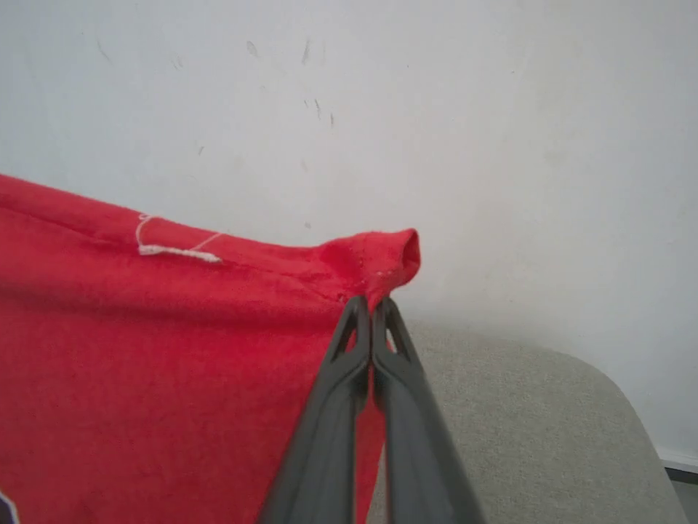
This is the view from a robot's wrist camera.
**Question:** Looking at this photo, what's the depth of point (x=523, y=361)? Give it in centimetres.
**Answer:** ~40.0 centimetres

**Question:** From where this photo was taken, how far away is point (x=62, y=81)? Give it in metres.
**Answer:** ~0.490 metres

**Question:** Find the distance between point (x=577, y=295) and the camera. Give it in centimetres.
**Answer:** ~49.1 centimetres

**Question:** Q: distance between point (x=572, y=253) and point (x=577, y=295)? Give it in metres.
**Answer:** ~0.073 metres

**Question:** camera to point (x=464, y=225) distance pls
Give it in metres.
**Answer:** ~0.472 metres

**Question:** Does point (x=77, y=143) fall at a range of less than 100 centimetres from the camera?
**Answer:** yes

